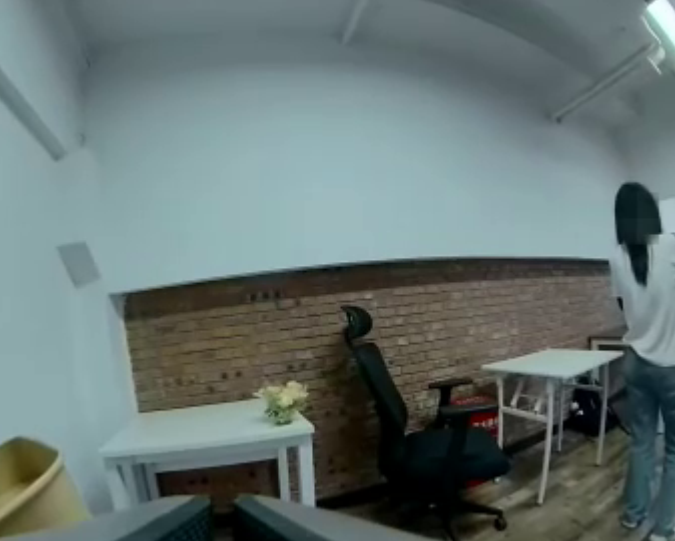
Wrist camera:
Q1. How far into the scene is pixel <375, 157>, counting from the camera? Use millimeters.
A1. 1926

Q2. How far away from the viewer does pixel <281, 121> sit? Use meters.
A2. 1.752

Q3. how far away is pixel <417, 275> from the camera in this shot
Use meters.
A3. 2.011

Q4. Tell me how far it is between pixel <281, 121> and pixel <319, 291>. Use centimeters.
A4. 100.0

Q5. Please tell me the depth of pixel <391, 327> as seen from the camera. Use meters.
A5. 1.869

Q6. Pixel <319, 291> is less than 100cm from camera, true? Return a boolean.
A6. false

